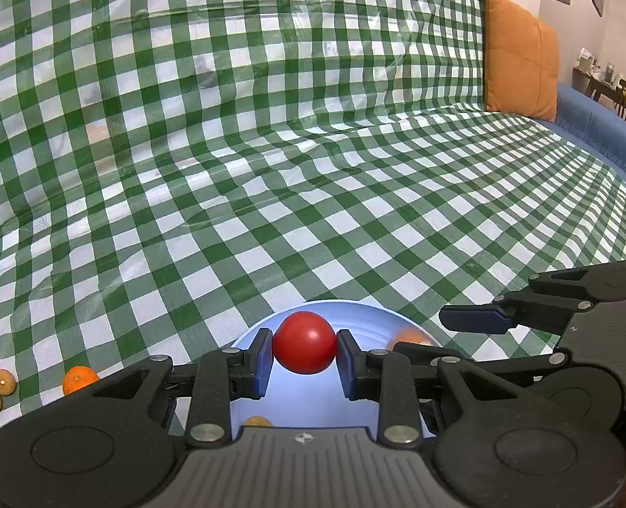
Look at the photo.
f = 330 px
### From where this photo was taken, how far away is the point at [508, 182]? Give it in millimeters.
540

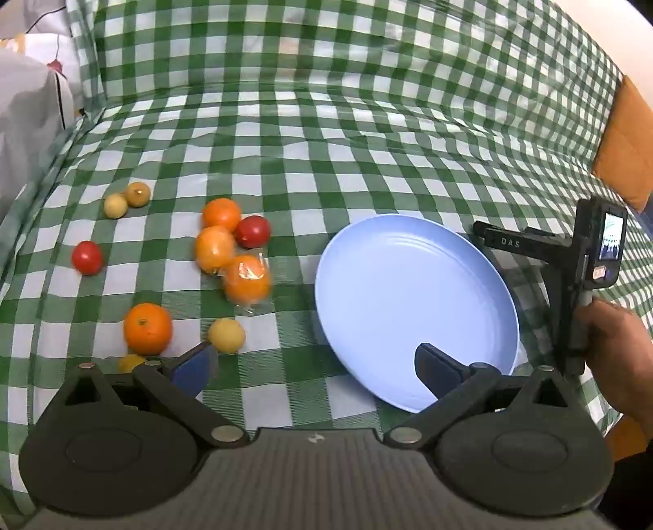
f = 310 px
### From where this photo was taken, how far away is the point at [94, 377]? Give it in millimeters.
70

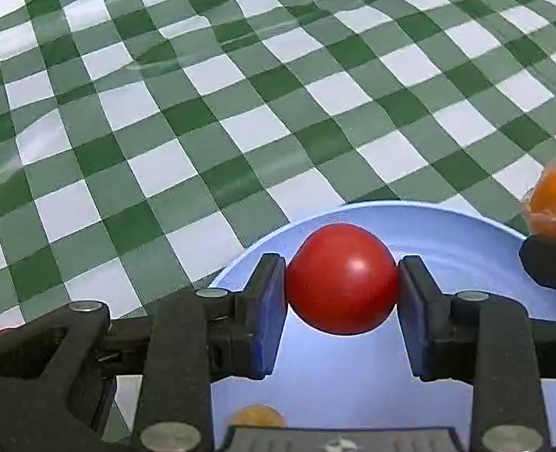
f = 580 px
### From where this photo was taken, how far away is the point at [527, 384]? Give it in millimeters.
73

